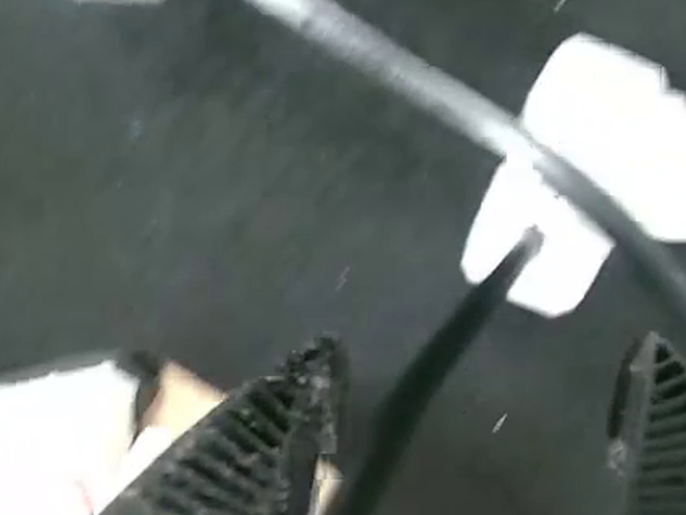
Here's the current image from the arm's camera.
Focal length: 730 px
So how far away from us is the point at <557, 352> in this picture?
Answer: 168 millimetres
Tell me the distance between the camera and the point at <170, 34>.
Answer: 144 millimetres
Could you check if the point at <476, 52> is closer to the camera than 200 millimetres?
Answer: yes
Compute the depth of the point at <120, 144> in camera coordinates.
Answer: 156 millimetres
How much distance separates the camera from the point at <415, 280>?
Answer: 163 millimetres
